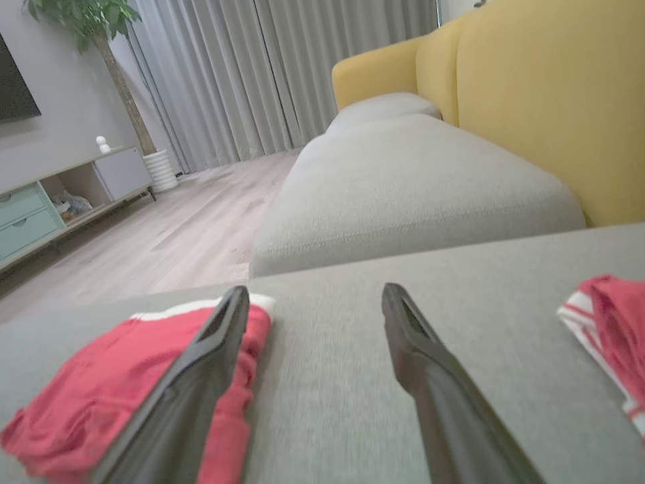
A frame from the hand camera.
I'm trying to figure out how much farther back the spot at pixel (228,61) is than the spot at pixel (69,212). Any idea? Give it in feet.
4
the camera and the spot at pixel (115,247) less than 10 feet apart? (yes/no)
Yes.
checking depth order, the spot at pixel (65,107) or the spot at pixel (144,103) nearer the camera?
spot at pixel (65,107)
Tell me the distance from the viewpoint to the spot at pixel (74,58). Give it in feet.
9
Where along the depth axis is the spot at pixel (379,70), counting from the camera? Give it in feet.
8
